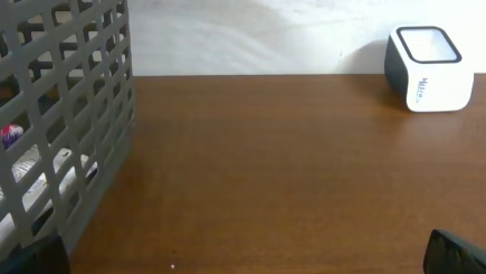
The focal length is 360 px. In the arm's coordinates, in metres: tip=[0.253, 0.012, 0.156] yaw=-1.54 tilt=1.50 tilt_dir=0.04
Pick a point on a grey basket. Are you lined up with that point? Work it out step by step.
Grey basket: at (10, 17)
Spot straight below the gripper: below the image
Offset right in the image ≈ -0.125 m
Offset up in the image ≈ 0.125 m
Image right, in the arm's axes = (cos(yaw), sin(yaw)) = (cos(-1.54), sin(-1.54)) = (0.031, -1.000)
Image up, in the arm's axes = (-sin(yaw), cos(yaw)) = (1.000, 0.031)
Move = offset right × image right + offset up × image up = -0.125 × (0.031, -1.000) + 0.125 × (1.000, 0.031) = (0.121, 0.129) m
New position = tip + move = (0.253, 0.012) + (0.121, 0.129) = (0.374, 0.141) m
Length of the move = √(0.121² + 0.129²) = 0.177 m
Lined up (within 0.02 m)? 0.177 ≥ 0.02, so no
